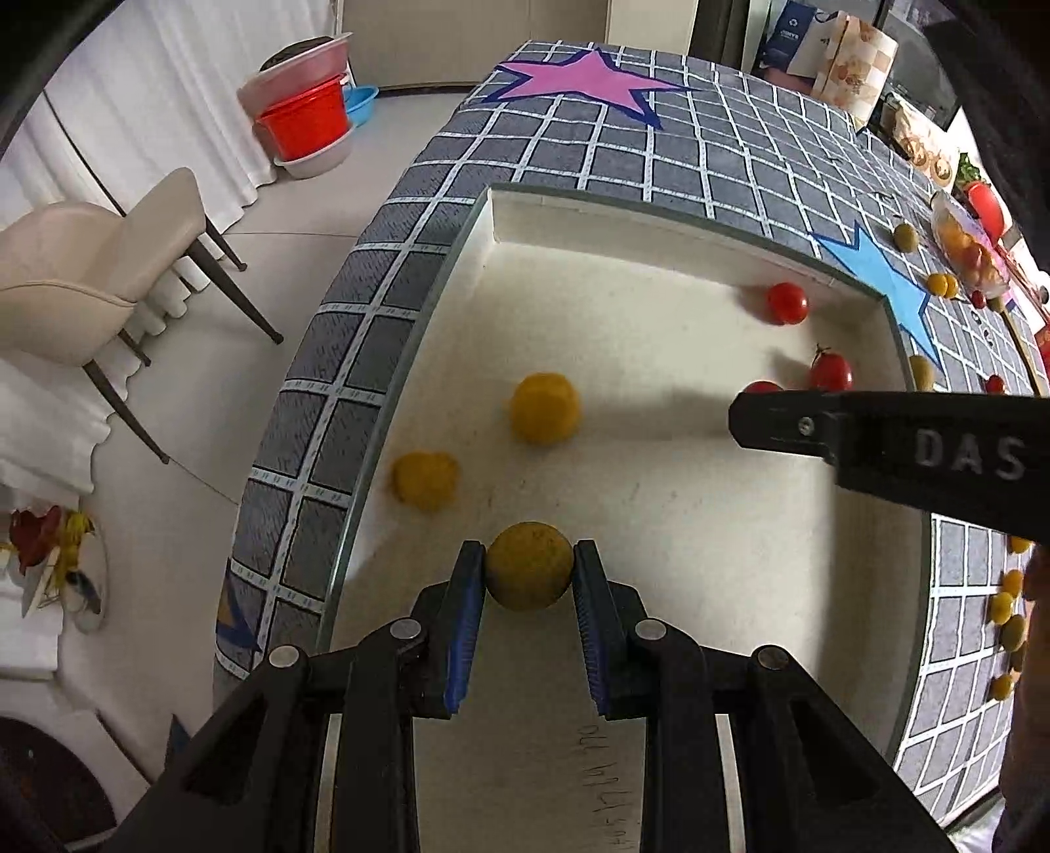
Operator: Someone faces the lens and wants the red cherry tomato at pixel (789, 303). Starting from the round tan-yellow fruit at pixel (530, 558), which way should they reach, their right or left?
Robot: left
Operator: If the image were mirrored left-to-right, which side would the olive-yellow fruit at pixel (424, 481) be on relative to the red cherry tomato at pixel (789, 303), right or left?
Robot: right
